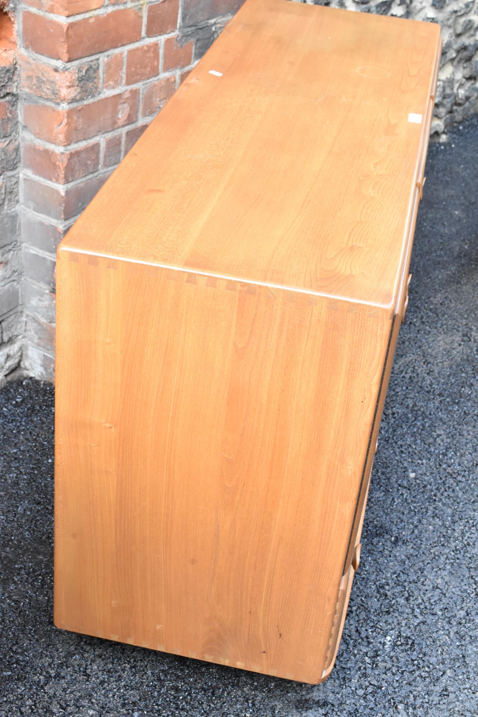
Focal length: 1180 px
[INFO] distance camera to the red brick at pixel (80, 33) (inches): 75.3
